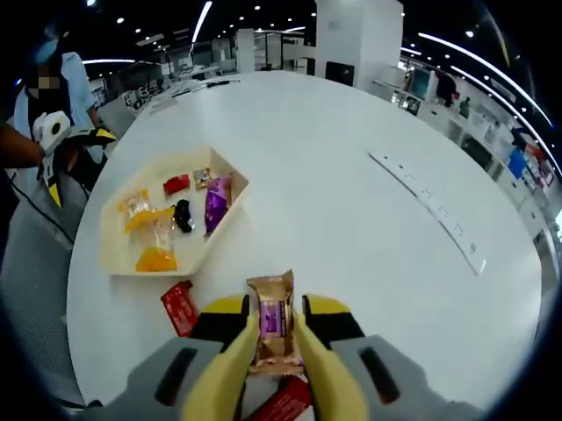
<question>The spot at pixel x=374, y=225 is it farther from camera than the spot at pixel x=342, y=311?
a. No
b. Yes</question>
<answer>b</answer>
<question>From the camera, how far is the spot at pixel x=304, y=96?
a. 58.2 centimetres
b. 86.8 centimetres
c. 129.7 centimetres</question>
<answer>a</answer>
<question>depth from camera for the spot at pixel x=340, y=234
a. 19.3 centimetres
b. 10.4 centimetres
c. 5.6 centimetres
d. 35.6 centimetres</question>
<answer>a</answer>
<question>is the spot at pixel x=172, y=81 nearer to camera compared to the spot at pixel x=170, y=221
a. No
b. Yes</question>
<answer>a</answer>
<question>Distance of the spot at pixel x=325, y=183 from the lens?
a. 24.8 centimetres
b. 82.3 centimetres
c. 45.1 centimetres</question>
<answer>a</answer>
